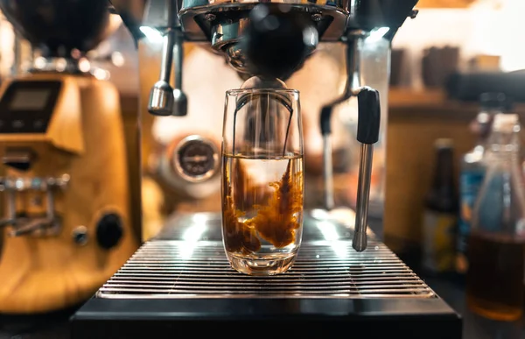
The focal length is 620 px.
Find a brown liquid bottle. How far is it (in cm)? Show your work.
Position in the image: (498, 229)
Opposite edges: (493, 319), (507, 114)
Span in the image = √((507 - 493)² + (319 - 114)²) = 205 px
Physical span ≈ 20.1 cm
Distance from the camera = focal length · physical span / span in the image = 620 · 20.1 / 205 = 60.8 cm
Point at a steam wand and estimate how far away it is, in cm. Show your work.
Position in the image: (362, 136)
Opposite edges: (355, 34), (355, 250)
Span in the image = 250 - 34 = 216 px
Physical span ≈ 16.2 cm
Distance from the camera = focal length · physical span / span in the image = 620 · 16.2 / 216 = 46.5 cm
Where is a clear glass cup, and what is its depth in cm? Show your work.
Position in the image: (262, 180)
Opposite edges: (262, 274), (263, 90)
Span in the image = √((263 - 262)² + (274 - 90)²) = 184 px
Physical span ≈ 13.9 cm
Distance from the camera = focal length · physical span / span in the image = 620 · 13.9 / 184 = 46.8 cm
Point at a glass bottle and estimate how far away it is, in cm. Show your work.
Position in the image: (474, 170)
Opposite edges: (457, 271), (490, 93)
Span in the image = √((490 - 457)² + (271 - 93)²) = 181 px
Physical span ≈ 20.4 cm
Distance from the camera = focal length · physical span / span in the image = 620 · 20.4 / 181 = 69.9 cm
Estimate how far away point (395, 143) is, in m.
0.759
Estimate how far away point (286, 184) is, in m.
0.471
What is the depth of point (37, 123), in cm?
57.9
